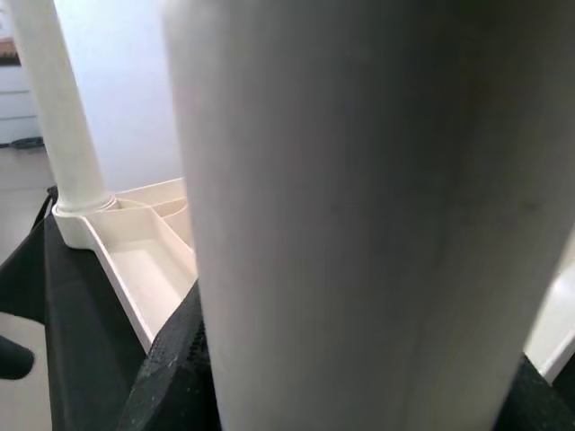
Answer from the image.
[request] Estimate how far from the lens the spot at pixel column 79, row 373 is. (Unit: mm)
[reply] 259 mm
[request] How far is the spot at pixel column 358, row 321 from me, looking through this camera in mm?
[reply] 51 mm
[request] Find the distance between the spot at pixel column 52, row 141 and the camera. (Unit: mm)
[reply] 347 mm
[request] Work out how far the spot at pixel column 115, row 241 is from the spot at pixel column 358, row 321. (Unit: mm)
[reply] 372 mm
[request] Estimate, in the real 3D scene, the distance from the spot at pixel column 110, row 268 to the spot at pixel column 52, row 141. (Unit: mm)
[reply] 142 mm
